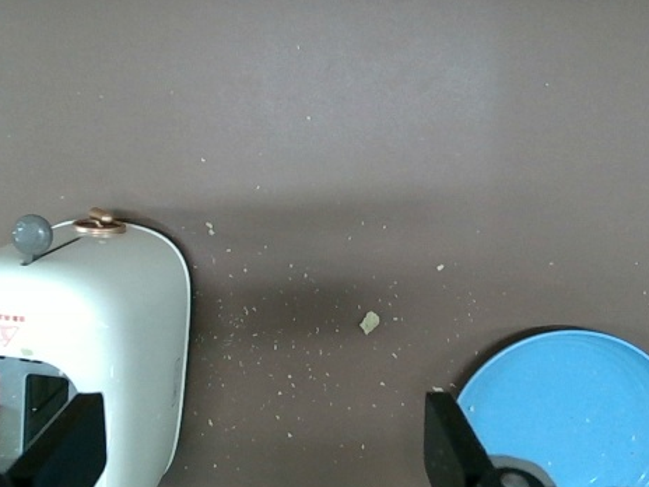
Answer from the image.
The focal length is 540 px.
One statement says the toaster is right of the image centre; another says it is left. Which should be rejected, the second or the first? the first
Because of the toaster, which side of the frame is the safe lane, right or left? right
